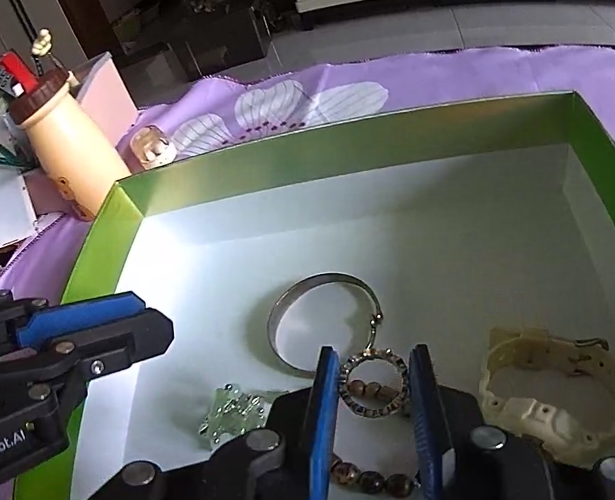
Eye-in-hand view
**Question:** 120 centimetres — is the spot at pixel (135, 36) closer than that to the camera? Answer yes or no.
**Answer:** no

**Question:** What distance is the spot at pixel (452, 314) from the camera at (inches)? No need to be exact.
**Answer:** 8 inches

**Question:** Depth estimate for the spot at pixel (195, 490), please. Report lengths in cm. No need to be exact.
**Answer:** 7 centimetres

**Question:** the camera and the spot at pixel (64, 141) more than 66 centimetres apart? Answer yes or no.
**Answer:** no

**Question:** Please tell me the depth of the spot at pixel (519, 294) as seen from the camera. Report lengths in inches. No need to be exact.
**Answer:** 8 inches

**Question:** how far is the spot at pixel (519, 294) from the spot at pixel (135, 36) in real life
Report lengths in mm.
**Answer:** 3322 millimetres

